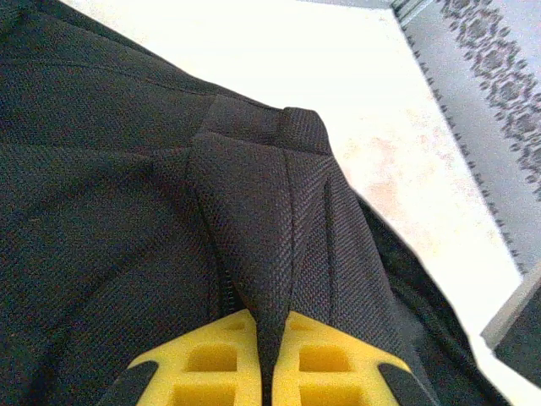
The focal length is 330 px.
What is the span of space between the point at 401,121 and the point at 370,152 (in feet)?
0.335

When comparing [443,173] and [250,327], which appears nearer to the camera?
[250,327]

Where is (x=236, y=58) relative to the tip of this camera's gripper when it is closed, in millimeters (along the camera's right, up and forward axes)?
(-32, 197, 272)

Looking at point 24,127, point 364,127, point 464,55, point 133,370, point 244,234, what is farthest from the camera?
point 464,55

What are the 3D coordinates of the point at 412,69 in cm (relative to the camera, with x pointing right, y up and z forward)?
(24.8, 22.8, 55.3)

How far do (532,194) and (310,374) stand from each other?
26.57 inches

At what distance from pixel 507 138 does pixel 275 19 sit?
1.477ft

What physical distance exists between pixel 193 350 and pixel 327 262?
55 mm

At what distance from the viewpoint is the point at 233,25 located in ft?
1.242

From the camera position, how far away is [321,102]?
16.31 inches

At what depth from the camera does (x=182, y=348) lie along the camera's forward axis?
69 millimetres

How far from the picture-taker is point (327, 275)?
0.107 m

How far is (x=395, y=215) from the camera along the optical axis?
0.420 metres

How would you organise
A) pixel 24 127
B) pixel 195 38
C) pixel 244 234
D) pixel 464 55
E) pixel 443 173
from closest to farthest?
pixel 244 234 < pixel 24 127 < pixel 195 38 < pixel 443 173 < pixel 464 55

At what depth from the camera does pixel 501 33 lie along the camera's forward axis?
537mm

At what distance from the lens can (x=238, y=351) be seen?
6.9 cm

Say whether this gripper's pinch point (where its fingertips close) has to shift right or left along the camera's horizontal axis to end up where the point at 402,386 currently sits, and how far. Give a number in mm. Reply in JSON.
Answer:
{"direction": "right", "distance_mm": 23}

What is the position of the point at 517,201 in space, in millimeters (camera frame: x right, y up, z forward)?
(447, 7, 581)

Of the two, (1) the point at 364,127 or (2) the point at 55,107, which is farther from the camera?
(1) the point at 364,127

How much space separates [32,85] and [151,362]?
0.159 m

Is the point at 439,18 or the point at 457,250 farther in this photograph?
the point at 439,18

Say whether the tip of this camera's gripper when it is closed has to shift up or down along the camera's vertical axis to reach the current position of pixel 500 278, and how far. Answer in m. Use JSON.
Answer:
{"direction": "down", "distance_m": 0.076}

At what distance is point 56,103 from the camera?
0.160 m

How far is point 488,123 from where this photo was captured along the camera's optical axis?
586mm

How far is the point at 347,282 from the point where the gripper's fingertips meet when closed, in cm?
3.2

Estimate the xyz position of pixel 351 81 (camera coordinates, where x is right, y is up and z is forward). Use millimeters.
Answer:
(119, 172, 458)

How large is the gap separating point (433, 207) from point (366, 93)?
7.33 inches
